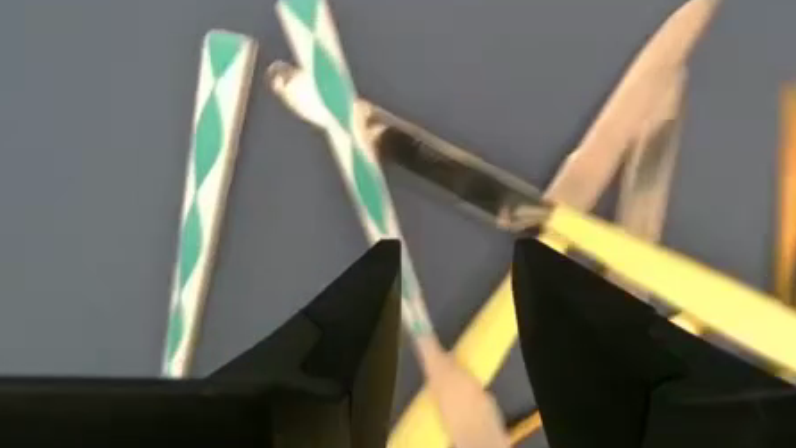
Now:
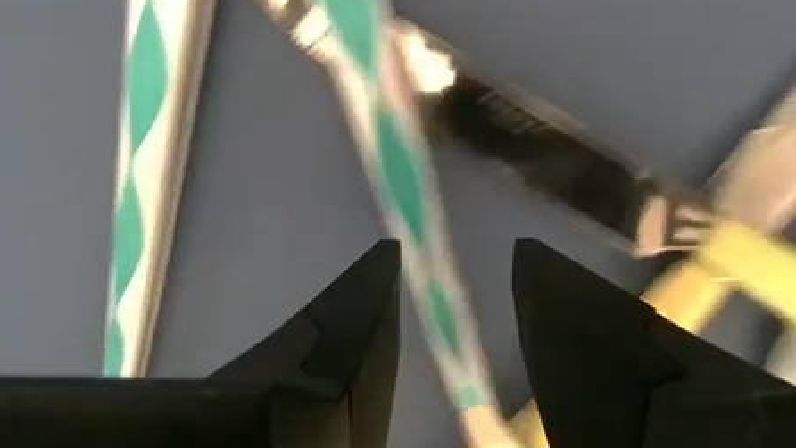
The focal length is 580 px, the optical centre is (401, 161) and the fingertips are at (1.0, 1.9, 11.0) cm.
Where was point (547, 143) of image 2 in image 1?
[451, 168]
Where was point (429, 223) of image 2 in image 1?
[388, 222]
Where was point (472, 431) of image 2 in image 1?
[425, 358]
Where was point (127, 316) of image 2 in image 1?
[187, 298]
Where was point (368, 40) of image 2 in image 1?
[345, 112]
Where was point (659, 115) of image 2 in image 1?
[514, 147]
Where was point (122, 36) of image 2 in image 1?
[191, 114]
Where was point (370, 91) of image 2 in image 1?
[346, 141]
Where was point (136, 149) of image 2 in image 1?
[199, 184]
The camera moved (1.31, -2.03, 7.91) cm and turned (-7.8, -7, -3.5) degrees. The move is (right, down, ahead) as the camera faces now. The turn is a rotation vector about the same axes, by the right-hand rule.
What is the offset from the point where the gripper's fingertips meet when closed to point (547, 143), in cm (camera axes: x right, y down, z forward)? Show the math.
Same point in image 1: (451, 168)
Lens distortion: small
Without the rotation = (451, 168) rotated by (7.8, 7, 3.5) degrees = (526, 93)
Disparity in y = 93 - 143 = -50 px
Pixels from centre = 93 - 161 = -68 px
Depth = (focal length · move down - pixels from centre · move ahead) / disparity = (580 · (-2.03) - (-68) · 7.91) / (-50) = (-1177.4 - (-537.88)) / (-50) = -639.52 / (-50) = 12.8 cm
Right of the camera = (x - centre x) · depth / focal length = (547 - 401) · 12.8 / 580 = 3.2 cm
Down from the camera = (y - centre y) · depth / focal length = (143 - 161) · 12.8 / 580 = -0.4 cm
From the fingertips = (right, down, depth) - fingertips = (3.2, -0.4, 12.8) - (1.0, 1.9, 11.0) = (2.2, -2.3, 1.8) cm
Would closing now pinch that exact spot? no
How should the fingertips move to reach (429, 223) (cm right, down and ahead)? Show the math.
Same point in image 1: (388, 222)
Lens distortion: small
Without the rotation = (388, 222) rotated by (7.8, 7, 3.5) degrees = (458, 144)
Disparity in y = 144 - 223 = -79 px
Pixels from centre = 144 - 161 = -17 px
Depth = (focal length · move down - pixels from centre · move ahead) / disparity = (580 · (-2.03) - (-17) · 7.91) / (-79) = (-1177.4 - (-134.47)) / (-79) = -1042.93 / (-79) = 13.2 cm
Right of the camera = (x - centre x) · depth / focal length = (429 - 401) · 13.2 / 580 = 0.6 cm
Down from the camera = (y - centre y) · depth / focal length = (223 - 161) · 13.2 / 580 = 1.4 cm
From the fingertips = (right, down, depth) - fingertips = (0.6, 1.4, 13.2) - (1.0, 1.9, 11.0) = (-0.4, -0.5, 2.2) cm
Would closing now pinch that exact spot? no
